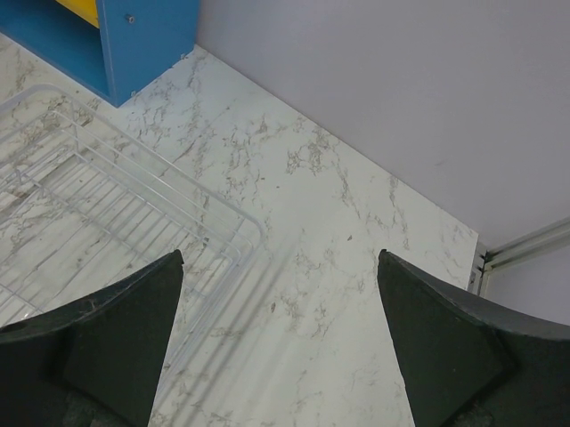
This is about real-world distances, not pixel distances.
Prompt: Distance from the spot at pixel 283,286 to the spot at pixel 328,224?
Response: 131 mm

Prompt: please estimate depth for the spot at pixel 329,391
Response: 444 mm

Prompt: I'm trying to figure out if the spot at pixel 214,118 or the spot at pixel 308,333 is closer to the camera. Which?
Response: The spot at pixel 308,333

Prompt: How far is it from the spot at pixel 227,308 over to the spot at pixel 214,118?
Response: 315 mm

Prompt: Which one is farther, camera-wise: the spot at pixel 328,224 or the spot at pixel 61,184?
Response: The spot at pixel 328,224

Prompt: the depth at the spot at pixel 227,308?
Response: 451 mm

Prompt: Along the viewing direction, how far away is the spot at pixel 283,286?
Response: 490 mm

